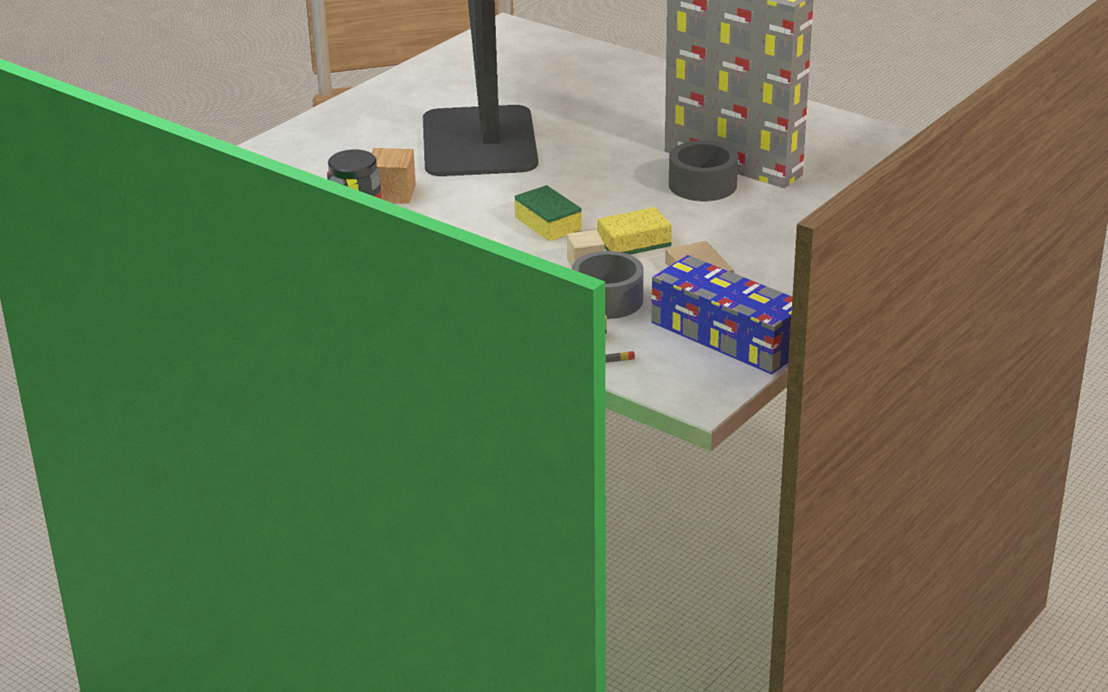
please estimate depth for the point at x=569, y=121
Measure in feet. Return JSON. -> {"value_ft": 9.6}
Let me know the depth of the monitor near x=460, y=125. Measure in feet. Return JSON. -> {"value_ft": 9.5}
Based on this photo, what's the distance between the battery near x=620, y=356 and the point at x=577, y=392, in feet? Return JSON. -> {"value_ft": 1.3}
